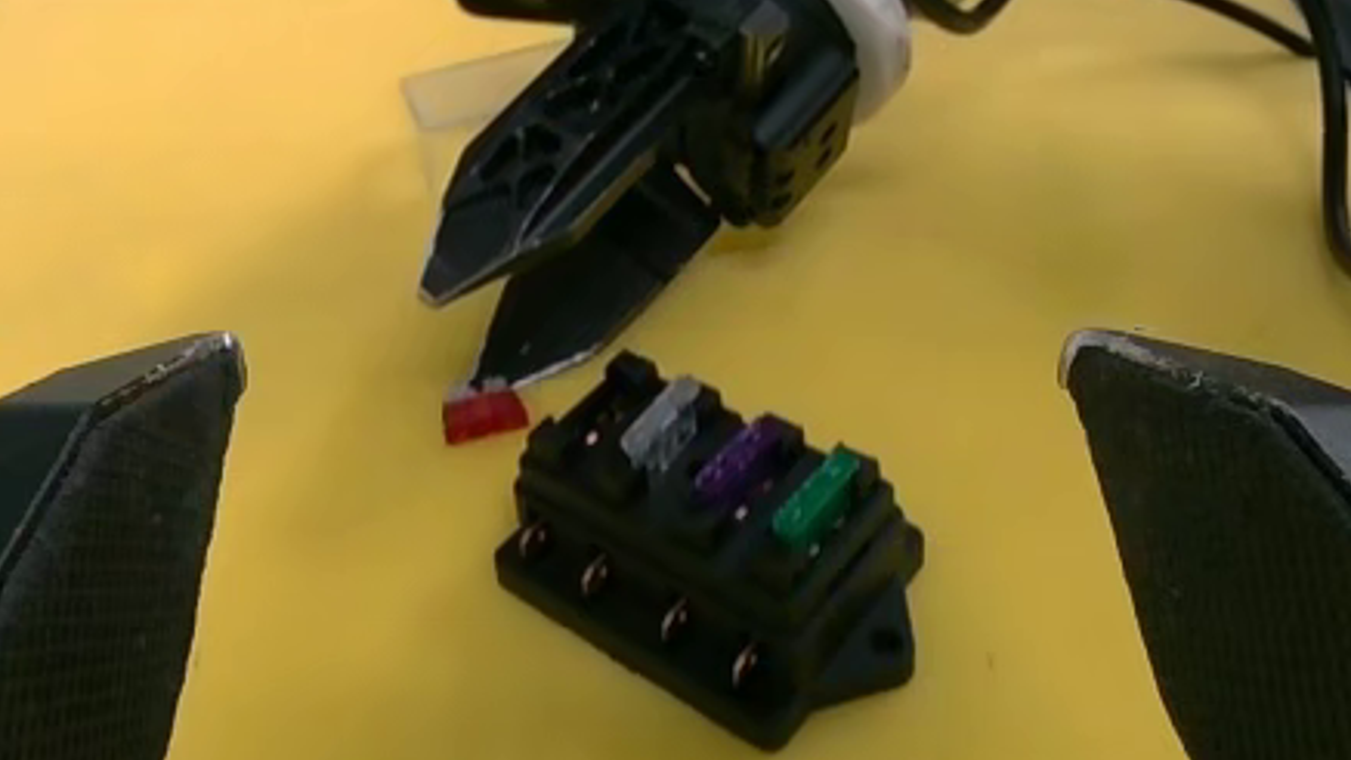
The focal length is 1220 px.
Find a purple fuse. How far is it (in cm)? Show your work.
Pixel: (737, 468)
Endpoints: (702, 504), (783, 423)
Size in the image = √((783 − 702)² + (504 − 423)²) = 115 px
True size ≈ 1.9 cm
Distance from the camera = focal length × true size ÷ size in the image = 1220 × 1.9 ÷ 115 = 20.2 cm
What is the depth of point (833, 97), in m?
0.234
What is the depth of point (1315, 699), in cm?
6.9
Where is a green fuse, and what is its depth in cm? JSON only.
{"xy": [805, 520], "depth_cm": 17.5}
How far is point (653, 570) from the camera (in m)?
0.190
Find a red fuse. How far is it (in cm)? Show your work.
Pixel: (474, 412)
Endpoints: (444, 419), (520, 402)
Size in the image = √((520 − 444)² + (419 − 402)²) = 78 px
True size ≈ 1.5 cm
Distance from the camera = focal length × true size ÷ size in the image = 1220 × 1.5 ÷ 78 = 23.5 cm
